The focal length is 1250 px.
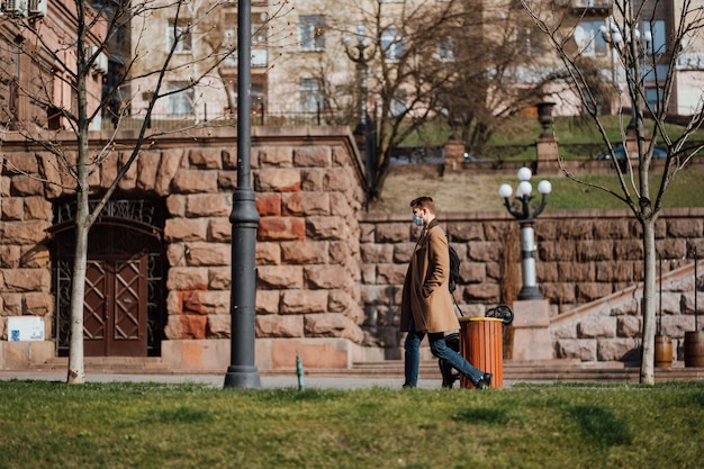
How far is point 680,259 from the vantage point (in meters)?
27.5

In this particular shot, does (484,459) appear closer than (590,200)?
Yes

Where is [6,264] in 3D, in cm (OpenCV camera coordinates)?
(-627, 55, 2264)

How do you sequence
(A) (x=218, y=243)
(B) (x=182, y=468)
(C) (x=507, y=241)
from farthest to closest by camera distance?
1. (C) (x=507, y=241)
2. (A) (x=218, y=243)
3. (B) (x=182, y=468)

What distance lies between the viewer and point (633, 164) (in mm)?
39000

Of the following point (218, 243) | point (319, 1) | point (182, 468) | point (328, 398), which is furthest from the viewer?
point (319, 1)

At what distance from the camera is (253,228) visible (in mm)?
13242

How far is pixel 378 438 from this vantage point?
9.76 metres

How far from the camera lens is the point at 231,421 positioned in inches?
403

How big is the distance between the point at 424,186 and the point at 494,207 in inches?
126

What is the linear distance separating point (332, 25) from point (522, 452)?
28615 mm

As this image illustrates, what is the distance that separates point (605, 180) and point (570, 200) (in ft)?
9.14

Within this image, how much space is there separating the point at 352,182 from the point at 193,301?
4421 mm

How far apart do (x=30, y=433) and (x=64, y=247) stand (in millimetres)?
13200

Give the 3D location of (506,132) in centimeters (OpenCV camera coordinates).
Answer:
(550, -364, 4447)

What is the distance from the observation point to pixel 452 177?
126ft

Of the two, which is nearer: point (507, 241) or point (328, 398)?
point (328, 398)

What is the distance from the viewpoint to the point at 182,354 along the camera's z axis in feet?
72.0

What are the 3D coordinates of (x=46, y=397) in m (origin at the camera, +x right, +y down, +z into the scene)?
(-2.90, 1.55, 11.88)

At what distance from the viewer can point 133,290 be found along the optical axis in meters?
22.9

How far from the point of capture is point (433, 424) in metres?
10.0

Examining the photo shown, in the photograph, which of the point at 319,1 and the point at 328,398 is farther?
the point at 319,1

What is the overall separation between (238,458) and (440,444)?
1.56 metres
